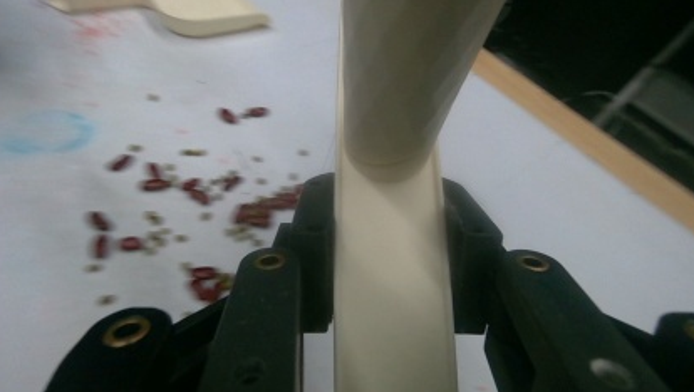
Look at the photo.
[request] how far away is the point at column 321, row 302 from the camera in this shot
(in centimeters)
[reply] 8.0 centimetres
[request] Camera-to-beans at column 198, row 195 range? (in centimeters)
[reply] 24.7 centimetres
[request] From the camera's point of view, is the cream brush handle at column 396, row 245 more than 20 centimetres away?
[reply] no
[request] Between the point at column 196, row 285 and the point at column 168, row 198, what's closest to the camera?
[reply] the point at column 196, row 285
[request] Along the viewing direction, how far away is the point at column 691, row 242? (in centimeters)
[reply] 31.1 centimetres
